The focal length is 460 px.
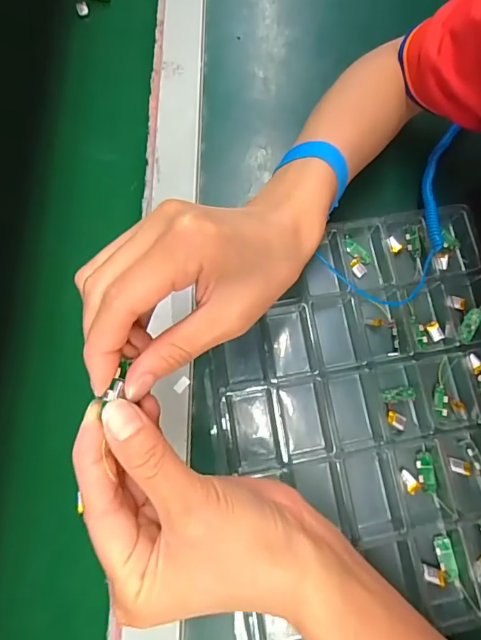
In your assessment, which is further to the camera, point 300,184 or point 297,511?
point 300,184

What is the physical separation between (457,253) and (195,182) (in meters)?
0.24

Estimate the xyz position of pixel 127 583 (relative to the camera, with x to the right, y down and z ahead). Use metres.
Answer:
(-0.044, 0.104, 0.208)

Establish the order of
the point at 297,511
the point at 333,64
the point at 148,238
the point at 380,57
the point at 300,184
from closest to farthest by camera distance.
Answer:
the point at 148,238 → the point at 297,511 → the point at 300,184 → the point at 380,57 → the point at 333,64

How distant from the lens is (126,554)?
21.0 cm

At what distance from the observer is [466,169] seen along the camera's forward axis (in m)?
0.41

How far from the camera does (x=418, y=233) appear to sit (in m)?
0.38

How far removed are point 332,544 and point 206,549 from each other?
6.7 cm

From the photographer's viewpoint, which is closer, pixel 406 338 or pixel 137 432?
pixel 137 432

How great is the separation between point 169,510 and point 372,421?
20.2 cm

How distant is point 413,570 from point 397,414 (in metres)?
0.11

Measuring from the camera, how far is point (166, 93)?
416mm

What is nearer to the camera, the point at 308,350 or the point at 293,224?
the point at 293,224

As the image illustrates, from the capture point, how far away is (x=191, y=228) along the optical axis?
19.5 centimetres

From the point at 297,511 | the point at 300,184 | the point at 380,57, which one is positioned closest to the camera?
the point at 297,511

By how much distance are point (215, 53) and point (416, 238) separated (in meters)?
0.26

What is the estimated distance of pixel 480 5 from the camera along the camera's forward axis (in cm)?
24.7

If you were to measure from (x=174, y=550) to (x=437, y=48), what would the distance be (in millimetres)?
333

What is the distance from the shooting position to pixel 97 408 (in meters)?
0.21

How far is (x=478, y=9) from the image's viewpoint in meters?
0.25

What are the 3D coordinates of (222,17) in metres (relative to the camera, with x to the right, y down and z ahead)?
(-0.018, -0.303, 0.417)

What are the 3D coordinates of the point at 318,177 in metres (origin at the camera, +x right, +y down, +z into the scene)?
(0.048, -0.088, 0.264)

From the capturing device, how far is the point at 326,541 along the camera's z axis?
23.2 cm
